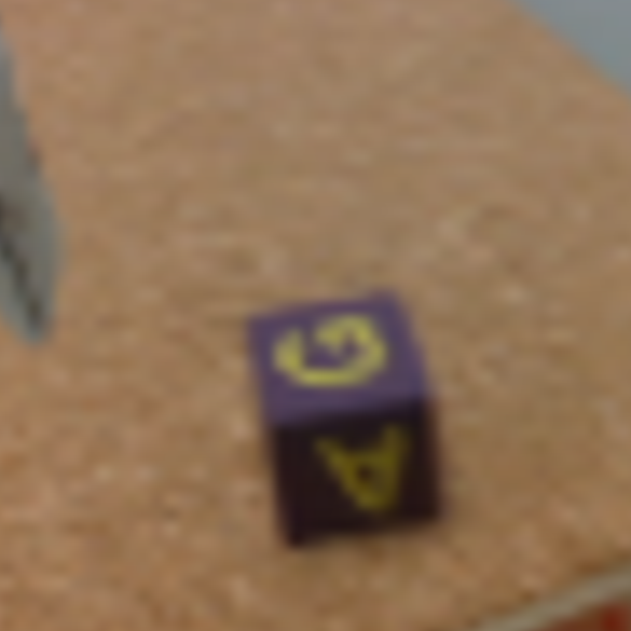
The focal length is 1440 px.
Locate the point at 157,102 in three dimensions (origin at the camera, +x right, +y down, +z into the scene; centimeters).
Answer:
(-4.9, -6.6, 44.9)

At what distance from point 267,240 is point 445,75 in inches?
3.85

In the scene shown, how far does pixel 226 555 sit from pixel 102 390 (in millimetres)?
62

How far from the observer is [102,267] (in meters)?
0.384

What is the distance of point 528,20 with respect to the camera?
18.59 inches

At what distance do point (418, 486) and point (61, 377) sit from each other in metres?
0.100

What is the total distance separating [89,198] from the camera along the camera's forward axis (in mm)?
410

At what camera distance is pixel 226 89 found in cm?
45.2

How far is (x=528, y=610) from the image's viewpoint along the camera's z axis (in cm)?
28.7

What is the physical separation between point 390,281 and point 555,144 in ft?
0.257

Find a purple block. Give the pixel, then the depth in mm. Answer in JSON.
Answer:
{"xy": [336, 432], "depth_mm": 284}

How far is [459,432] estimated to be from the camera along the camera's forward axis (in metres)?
0.324

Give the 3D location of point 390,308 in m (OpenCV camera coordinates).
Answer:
(0.016, -0.001, 0.303)

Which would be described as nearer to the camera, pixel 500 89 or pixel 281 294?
pixel 281 294

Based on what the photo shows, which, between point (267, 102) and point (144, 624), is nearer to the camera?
point (144, 624)

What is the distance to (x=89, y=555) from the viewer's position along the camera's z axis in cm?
30.6

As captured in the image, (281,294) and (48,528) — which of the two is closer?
(48,528)

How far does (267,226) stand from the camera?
39.3 cm
